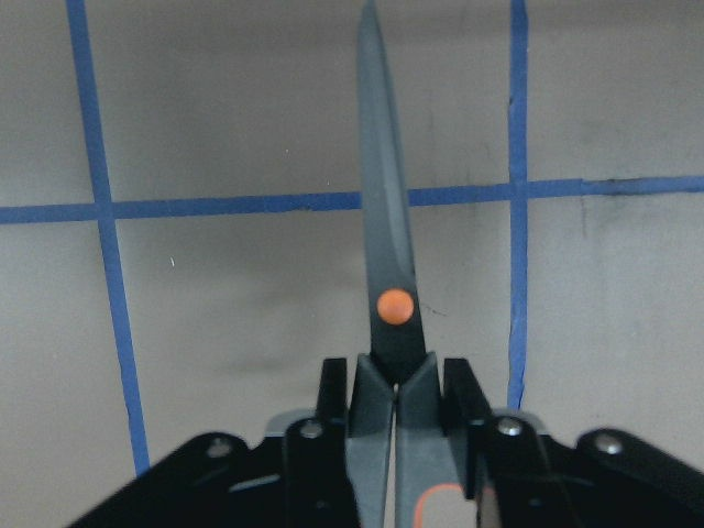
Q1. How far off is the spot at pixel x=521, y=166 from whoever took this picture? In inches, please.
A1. About 11.9 inches from the camera.

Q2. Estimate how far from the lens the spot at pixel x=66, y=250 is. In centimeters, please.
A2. Somewhere near 30.3 centimeters.

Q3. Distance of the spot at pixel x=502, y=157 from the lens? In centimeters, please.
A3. About 30.0 centimeters.

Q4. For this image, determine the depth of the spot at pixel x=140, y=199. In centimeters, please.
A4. Looks like 29.7 centimeters.

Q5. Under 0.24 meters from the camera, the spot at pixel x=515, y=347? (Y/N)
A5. N.

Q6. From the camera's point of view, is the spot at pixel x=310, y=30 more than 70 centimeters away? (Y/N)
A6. N.

